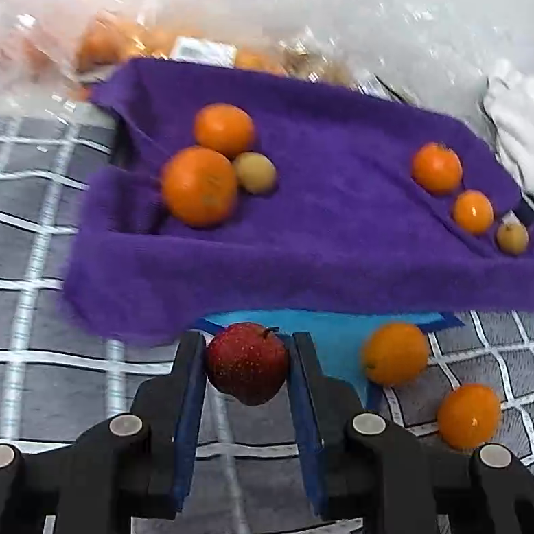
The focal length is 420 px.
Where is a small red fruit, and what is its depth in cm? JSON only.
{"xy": [245, 357], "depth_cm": 11.2}
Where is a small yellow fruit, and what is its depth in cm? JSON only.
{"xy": [257, 174], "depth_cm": 25.3}
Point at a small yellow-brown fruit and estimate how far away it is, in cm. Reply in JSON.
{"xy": [512, 236], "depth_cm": 27.2}
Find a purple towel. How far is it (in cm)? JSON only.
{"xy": [348, 236], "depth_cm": 25.6}
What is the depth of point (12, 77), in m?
0.263
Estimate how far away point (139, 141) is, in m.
0.240
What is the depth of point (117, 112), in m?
0.241
